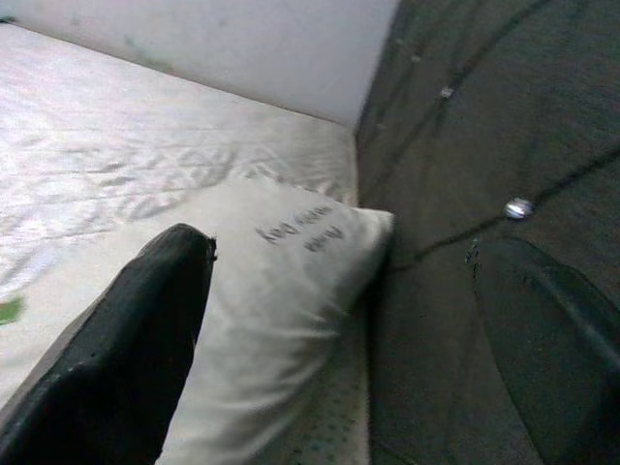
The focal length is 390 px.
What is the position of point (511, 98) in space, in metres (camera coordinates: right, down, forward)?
(0.194, -0.126, 0.386)

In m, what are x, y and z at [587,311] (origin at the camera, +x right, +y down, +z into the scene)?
(0.046, 0.014, 0.066)

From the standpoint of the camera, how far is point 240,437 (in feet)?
1.051

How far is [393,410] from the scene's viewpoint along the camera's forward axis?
1.492ft

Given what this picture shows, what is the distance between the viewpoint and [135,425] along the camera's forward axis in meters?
0.065

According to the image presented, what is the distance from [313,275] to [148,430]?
16.31 inches

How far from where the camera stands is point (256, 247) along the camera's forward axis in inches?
18.51

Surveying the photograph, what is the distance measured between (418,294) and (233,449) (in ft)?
0.869

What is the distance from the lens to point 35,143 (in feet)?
2.722

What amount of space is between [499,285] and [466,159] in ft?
1.281

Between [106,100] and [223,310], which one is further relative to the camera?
[106,100]

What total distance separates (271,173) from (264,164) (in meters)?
0.050

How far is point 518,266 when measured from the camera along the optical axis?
82 millimetres

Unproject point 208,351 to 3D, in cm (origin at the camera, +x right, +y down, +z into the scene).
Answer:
(-9.0, 10.8, 35.2)

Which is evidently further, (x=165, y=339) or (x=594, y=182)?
(x=594, y=182)

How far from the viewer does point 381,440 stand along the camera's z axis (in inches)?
18.22

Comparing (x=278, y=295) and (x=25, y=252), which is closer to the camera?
(x=278, y=295)

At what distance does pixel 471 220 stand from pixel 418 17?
682mm

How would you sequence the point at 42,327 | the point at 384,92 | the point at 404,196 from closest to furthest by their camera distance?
the point at 42,327, the point at 404,196, the point at 384,92

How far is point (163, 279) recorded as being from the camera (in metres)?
0.074

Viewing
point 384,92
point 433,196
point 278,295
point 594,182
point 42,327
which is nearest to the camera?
point 594,182

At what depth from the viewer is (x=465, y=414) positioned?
32.1 cm

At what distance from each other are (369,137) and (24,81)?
2.991 feet
